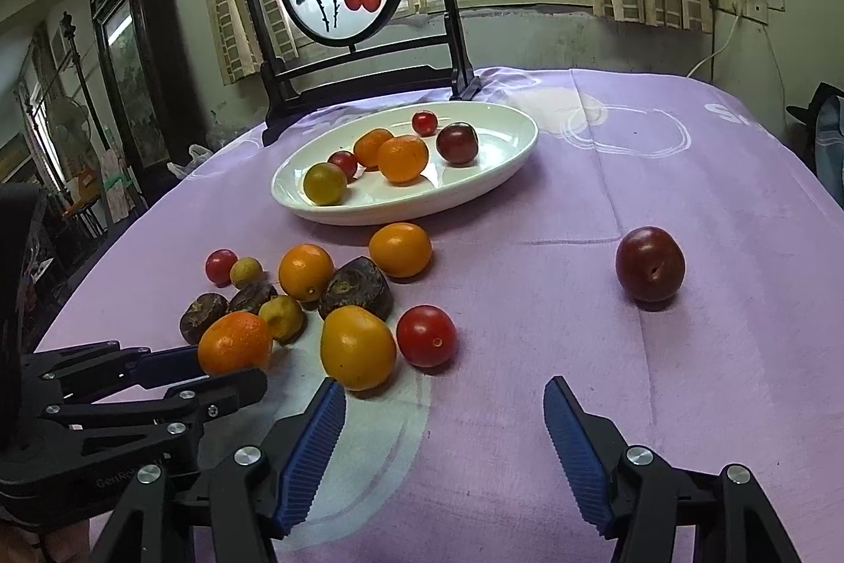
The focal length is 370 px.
Of the two, the red tomato at 425,331 and the white plate at 504,130, the farther is the white plate.
Measured point to point, the white plate at 504,130 and the red tomato at 425,331 are two hundred sixty-eight millimetres apart.
For the red tomato at 425,331, the width is twenty-eight millimetres.
